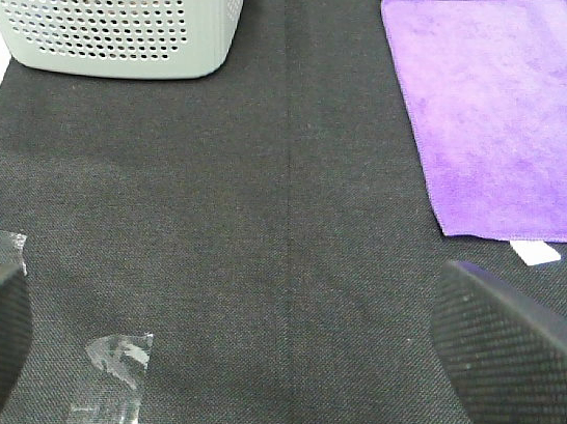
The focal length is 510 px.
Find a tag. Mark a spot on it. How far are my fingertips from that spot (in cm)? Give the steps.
Where the fingertips would meet: at (232, 300), depth ≈ 12.1 cm
Tag: at (536, 250), depth ≈ 37.2 cm
Forward = object depth - fingertip depth = 37.2 - 12.1 = 25.1 cm
Right of the fingertips ≈ 21.8 cm
Down from the fingertips ≈ 2.9 cm
Total distance = √(forward² + right² + down²) = √(25.1² + 21.8² + 2.9²) = 33.4 cm
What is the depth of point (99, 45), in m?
0.459
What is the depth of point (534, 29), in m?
0.524
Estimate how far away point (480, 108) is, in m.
0.459
